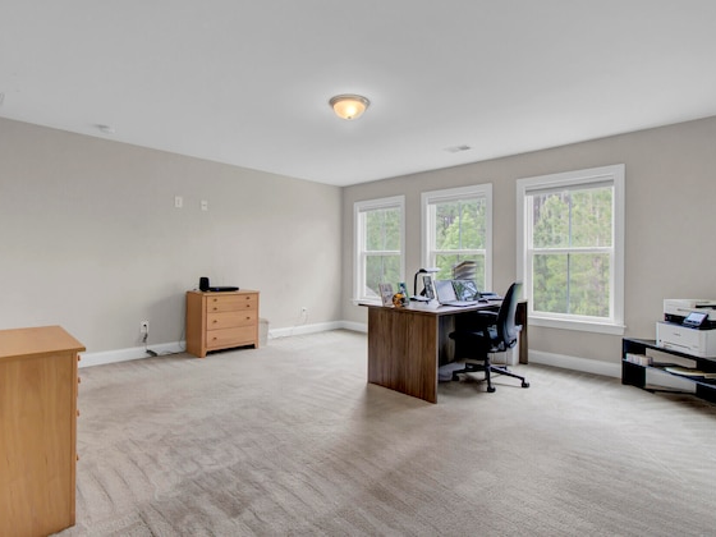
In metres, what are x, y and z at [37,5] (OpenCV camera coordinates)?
(-1.63, -1.34, 2.01)

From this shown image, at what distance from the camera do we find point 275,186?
5.84m

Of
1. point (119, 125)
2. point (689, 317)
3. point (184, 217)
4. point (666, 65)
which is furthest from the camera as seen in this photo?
point (184, 217)

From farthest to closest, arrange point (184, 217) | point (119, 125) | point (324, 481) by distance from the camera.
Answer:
point (184, 217) → point (119, 125) → point (324, 481)

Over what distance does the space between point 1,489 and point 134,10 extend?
2.25 metres

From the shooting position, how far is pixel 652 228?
377 cm

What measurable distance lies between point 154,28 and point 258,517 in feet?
8.47

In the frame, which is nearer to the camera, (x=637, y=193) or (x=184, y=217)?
(x=637, y=193)

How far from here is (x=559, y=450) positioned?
2.45 meters

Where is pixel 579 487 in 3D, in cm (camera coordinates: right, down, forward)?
(113, 112, 205)

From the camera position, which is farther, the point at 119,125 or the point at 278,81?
the point at 119,125

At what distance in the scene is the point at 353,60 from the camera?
2.54 m

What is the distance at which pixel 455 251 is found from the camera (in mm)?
5325

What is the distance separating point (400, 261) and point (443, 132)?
7.74 feet

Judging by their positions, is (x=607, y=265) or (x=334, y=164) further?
(x=334, y=164)

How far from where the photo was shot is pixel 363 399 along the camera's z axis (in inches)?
130

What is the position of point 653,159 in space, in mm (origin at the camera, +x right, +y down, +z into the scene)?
(2770, -1024, 3754)

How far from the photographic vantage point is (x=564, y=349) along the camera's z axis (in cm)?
436

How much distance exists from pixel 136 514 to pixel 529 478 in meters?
1.94

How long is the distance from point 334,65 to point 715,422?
366 cm

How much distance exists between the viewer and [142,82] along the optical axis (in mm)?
2871

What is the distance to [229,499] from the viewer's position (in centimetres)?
192

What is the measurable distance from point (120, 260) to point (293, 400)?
2667 millimetres
